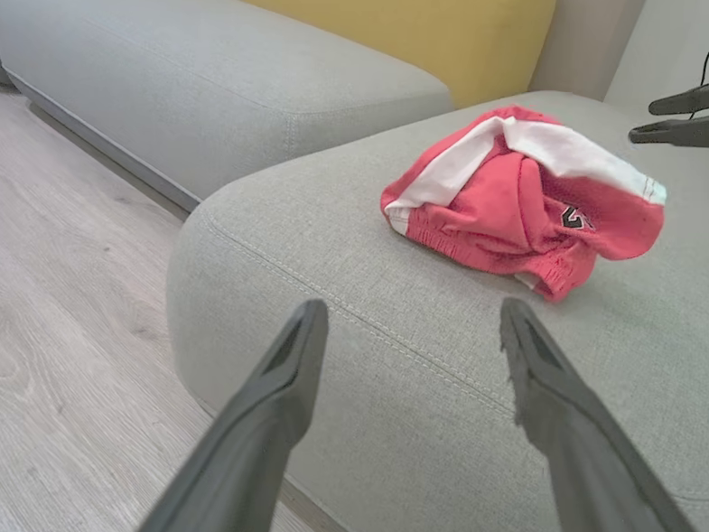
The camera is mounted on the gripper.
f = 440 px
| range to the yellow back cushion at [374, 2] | 1150 mm |
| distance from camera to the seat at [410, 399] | 328 mm |
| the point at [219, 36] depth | 944 mm |
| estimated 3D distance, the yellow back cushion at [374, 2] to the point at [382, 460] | 1168 mm |
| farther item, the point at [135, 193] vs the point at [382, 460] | the point at [135, 193] |
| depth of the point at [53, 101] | 1217 mm |
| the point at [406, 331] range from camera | 344 mm |
